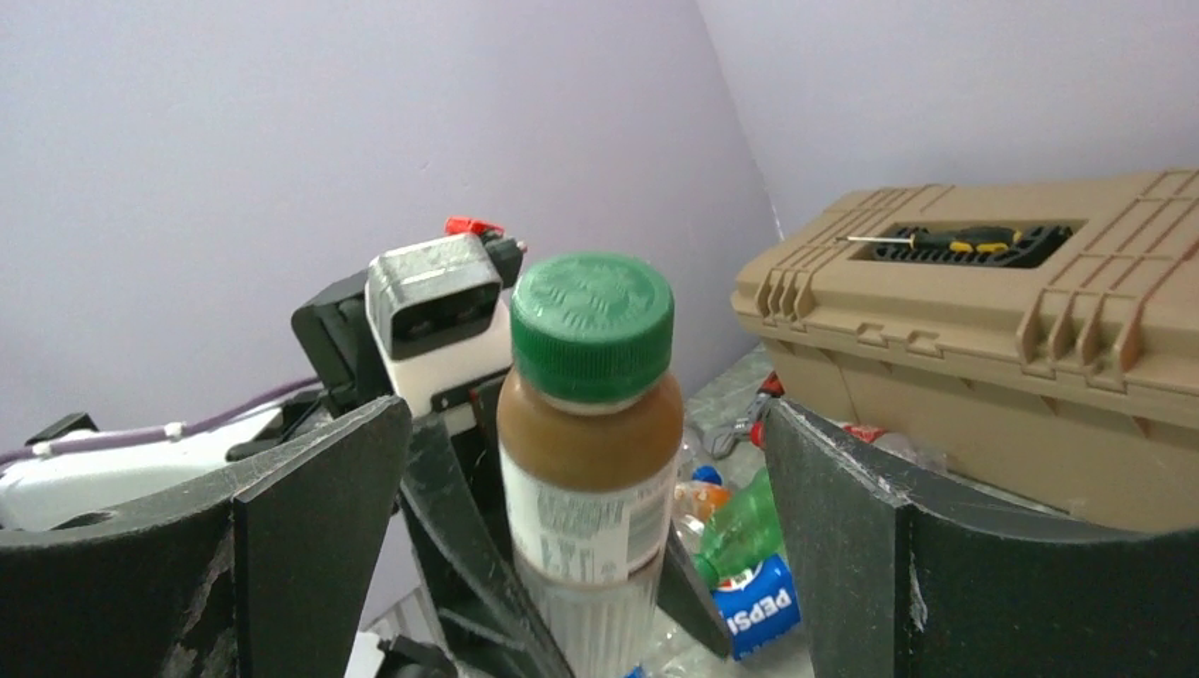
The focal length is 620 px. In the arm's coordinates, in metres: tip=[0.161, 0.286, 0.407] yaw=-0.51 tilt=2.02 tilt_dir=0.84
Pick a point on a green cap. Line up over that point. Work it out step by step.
Green cap: at (593, 300)
Spot straight below the gripper: (586, 413)
Error right in the image ≈ 0.012 m
Error up in the image ≈ 0.008 m
Image right, in the arm's axes = (cos(yaw), sin(yaw)) = (cos(-0.51), sin(-0.51)) = (0.873, -0.488)
Image up, in the arm's axes = (-sin(yaw), cos(yaw)) = (0.488, 0.873)
Move = error right × image right + error up × image up = 0.012 × (0.873, -0.488) + 0.008 × (0.488, 0.873) = (0.014, 0.001) m
Goal = tip + move = (0.161, 0.286) + (0.014, 0.001) = (0.175, 0.287) m
Length of the move = √(0.014² + 0.001²) = 0.014 m
Lined up to begin with (within 0.02 m)? 0.014 < 0.02, so yes
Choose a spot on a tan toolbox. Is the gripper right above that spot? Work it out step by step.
Tan toolbox: at (1025, 366)
Spot straight below the gripper: (586, 413)
Error right in the image ≈ 0.218 m
Error up in the image ≈ 0.245 m
Image right, in the arm's axes = (cos(yaw), sin(yaw)) = (cos(-0.51), sin(-0.51)) = (0.873, -0.488)
Image up, in the arm's axes = (-sin(yaw), cos(yaw)) = (0.488, 0.873)
Move = error right × image right + error up × image up = 0.218 × (0.873, -0.488) + 0.245 × (0.488, 0.873) = (0.310, 0.108) m
Goal = tip + move = (0.161, 0.286) + (0.310, 0.108) = (0.471, 0.394) m
Length of the move = √(0.310² + 0.108²) = 0.328 m
Lined up (within 0.02 m)? 0.328 ≥ 0.02, so no
